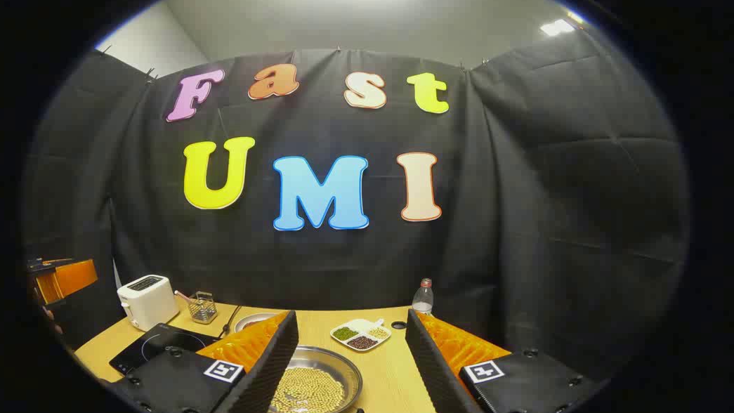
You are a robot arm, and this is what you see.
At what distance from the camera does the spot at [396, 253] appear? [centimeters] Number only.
86.7

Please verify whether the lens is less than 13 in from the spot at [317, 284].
No

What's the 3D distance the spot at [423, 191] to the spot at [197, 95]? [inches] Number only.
46.7

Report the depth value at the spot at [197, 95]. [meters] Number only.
0.730

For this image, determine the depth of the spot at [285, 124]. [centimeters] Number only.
81.6

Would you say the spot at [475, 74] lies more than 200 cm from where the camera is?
No

